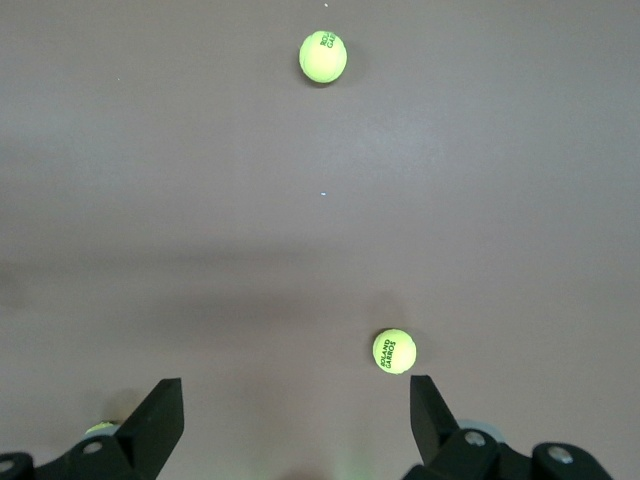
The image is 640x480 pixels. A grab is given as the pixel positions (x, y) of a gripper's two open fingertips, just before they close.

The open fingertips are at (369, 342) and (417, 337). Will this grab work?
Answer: Yes

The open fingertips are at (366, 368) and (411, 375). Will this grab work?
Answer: No

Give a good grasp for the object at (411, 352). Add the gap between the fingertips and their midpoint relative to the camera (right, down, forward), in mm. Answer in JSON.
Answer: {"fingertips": [[368, 358], [419, 339]], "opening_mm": 87, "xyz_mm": [115, 173, 624]}

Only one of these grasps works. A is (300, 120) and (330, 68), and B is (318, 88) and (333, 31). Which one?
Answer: B

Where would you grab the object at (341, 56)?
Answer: [[293, 61], [353, 57]]

